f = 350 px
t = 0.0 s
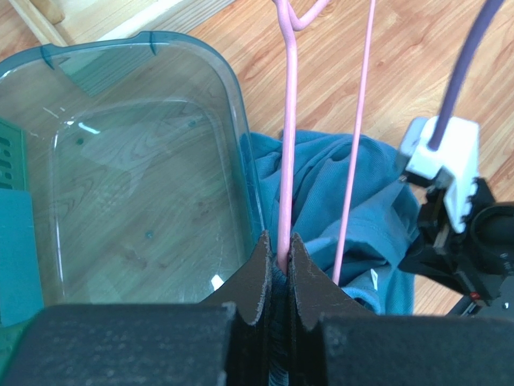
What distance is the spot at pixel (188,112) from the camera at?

16.3 inches.

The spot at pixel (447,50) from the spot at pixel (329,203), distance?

10.6 inches.

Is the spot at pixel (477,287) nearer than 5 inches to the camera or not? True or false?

False.

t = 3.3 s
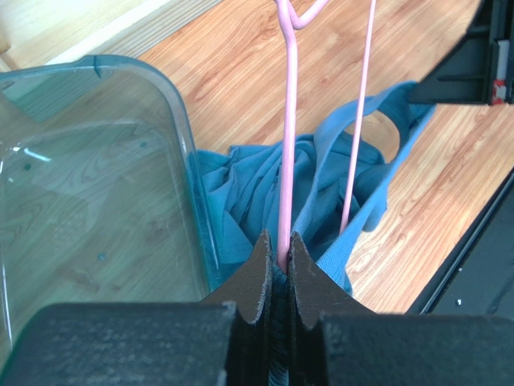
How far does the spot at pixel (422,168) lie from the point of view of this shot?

16.8 inches.

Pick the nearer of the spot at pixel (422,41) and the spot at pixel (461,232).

The spot at pixel (461,232).

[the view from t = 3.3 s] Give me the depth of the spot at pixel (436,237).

16.0 inches.

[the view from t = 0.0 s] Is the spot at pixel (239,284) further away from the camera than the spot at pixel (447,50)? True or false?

False.

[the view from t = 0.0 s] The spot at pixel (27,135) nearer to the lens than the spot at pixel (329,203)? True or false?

False.

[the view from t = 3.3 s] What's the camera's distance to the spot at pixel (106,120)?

16.7 inches.

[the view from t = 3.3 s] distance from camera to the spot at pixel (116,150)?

16.5 inches.

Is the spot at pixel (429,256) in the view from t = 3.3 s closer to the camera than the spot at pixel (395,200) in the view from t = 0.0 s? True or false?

False.

